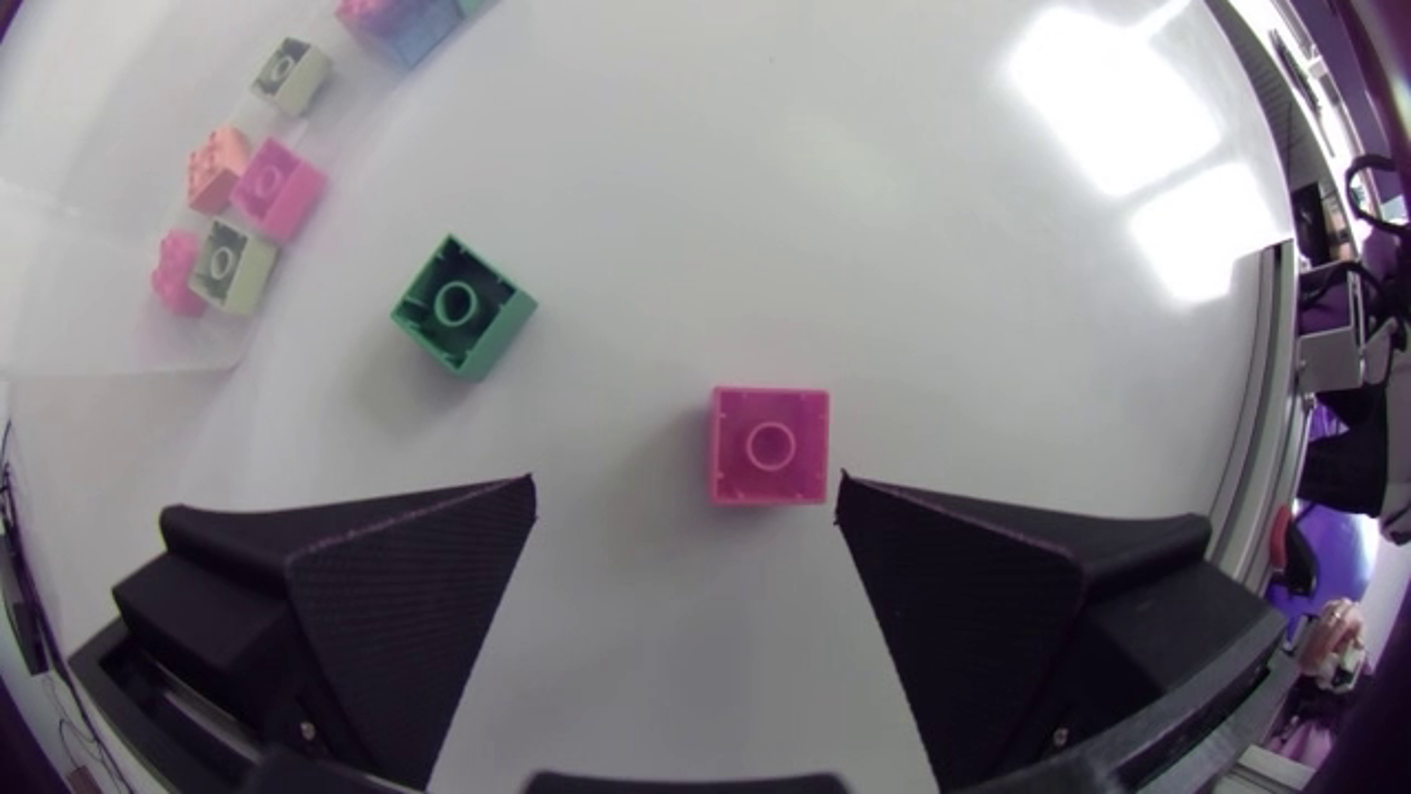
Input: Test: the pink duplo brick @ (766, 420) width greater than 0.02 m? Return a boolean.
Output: true
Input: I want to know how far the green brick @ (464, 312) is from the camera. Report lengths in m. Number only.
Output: 0.140
